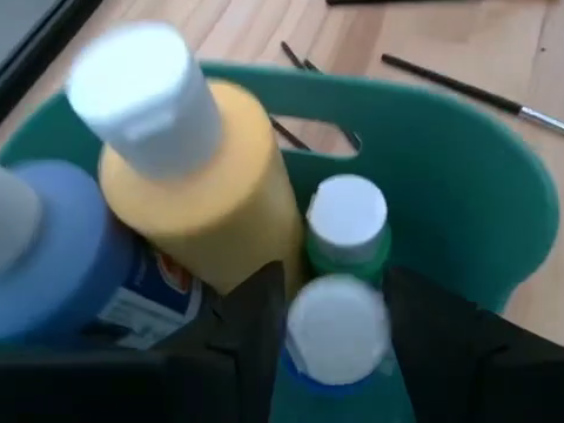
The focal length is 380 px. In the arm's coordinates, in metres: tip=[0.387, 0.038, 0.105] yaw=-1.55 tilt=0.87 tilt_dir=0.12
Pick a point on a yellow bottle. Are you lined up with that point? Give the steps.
Yellow bottle: at (196, 187)
Going straight down, the gripper lands at: (335, 281)
Error right in the image ≈ -0.033 m
Error up in the image ≈ 0.014 m
Image right, in the arm's axes = (cos(yaw), sin(yaw)) = (cos(-1.55), sin(-1.55)) = (0.021, -1.000)
Image up, in the arm's axes = (-sin(yaw), cos(yaw)) = (1.000, 0.021)
Move = error right × image right + error up × image up = -0.033 × (0.021, -1.000) + 0.014 × (1.000, 0.021) = (0.013, 0.033) m
New position = tip + move = (0.387, 0.038) + (0.013, 0.033) = (0.400, 0.071) m
Distance to move = √(0.013² + 0.033²) = 0.035 m
Lined up (within 0.02 m)? 0.035 ≥ 0.02, so no
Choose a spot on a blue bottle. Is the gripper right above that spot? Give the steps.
Blue bottle: at (45, 276)
Going straight down, the gripper lands at: (335, 281)
Error right in the image ≈ -0.068 m
Error up in the image ≈ -0.007 m
Image right, in the arm's axes = (cos(yaw), sin(yaw)) = (cos(-1.55), sin(-1.55)) = (0.021, -1.000)
Image up, in the arm's axes = (-sin(yaw), cos(yaw)) = (1.000, 0.021)
Move = error right × image right + error up × image up = -0.068 × (0.021, -1.000) + (-0.007) × (1.000, 0.021) = (-0.008, 0.068) m
New position = tip + move = (0.387, 0.038) + (-0.008, 0.068) = (0.379, 0.106) m
Distance to move = √((-0.008)² + 0.068²) = 0.068 m
Lined up (within 0.02 m)? 0.068 ≥ 0.02, so no
